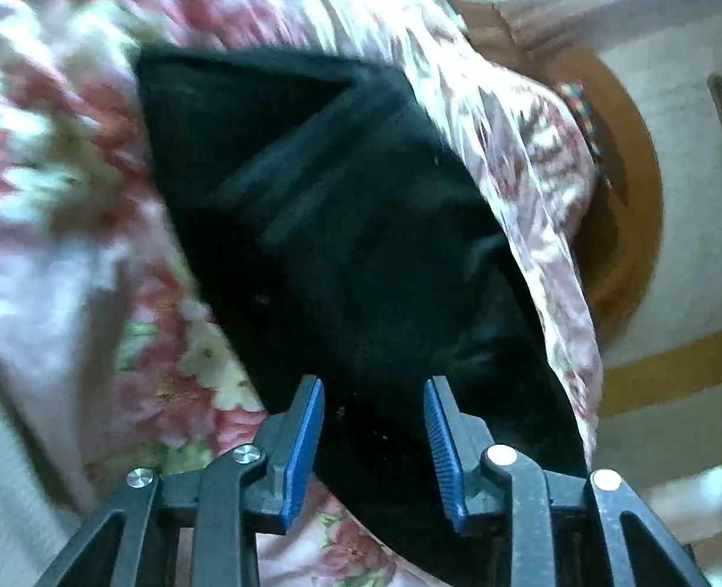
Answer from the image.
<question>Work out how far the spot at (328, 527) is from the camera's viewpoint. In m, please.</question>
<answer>0.175 meters</answer>
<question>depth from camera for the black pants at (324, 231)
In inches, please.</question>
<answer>6.2 inches</answer>
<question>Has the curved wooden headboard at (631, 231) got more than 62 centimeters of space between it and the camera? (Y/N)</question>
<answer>Y</answer>
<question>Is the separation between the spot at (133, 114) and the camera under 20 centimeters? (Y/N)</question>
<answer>Y</answer>
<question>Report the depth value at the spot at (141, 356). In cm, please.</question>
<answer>12.1 centimeters</answer>
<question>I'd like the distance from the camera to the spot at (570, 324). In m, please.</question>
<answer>0.764 meters</answer>
